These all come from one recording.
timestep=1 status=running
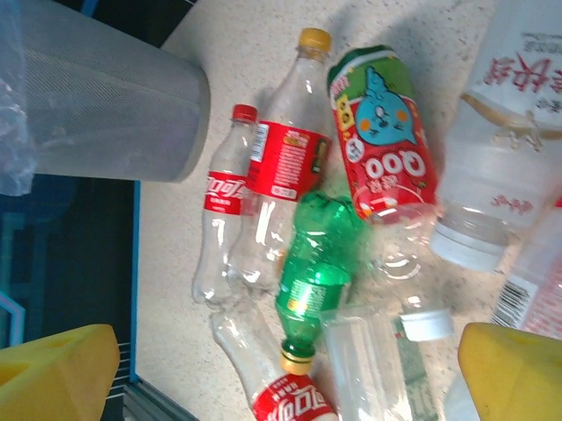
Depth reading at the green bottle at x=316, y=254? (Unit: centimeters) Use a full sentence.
Measured from the camera, the green bottle at x=316, y=254 is 27.6 centimeters away.
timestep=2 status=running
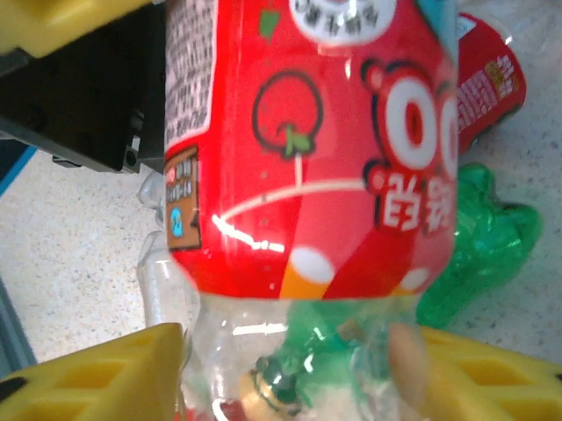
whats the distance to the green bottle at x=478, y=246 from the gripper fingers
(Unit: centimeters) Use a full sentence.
The distance separating the green bottle at x=478, y=246 from the fingertips is 10.0 centimeters.
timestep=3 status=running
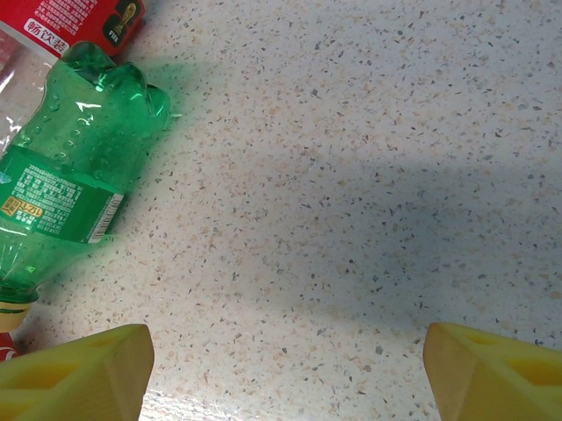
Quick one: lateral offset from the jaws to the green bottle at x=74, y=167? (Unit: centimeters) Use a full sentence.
The left/right gap between the gripper fingers and the green bottle at x=74, y=167 measures 10.8 centimeters to the left.
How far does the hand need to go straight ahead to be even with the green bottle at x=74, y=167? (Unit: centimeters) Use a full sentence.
The axial distance from the jaws to the green bottle at x=74, y=167 is 9.9 centimeters.
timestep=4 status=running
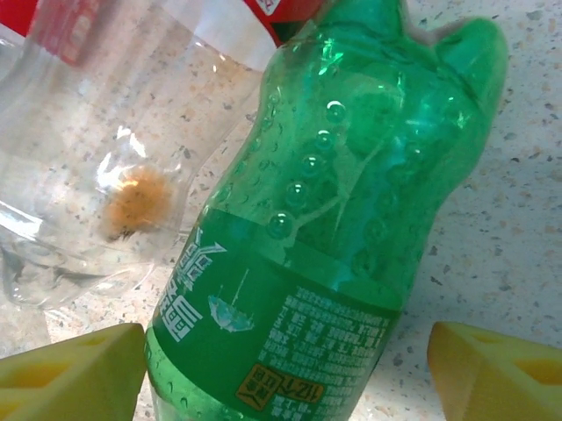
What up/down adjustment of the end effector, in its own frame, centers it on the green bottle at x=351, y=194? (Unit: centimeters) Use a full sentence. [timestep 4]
In the tool frame, the up-or-down offset from the tool line to the green bottle at x=351, y=194 is 4.3 centimeters up.
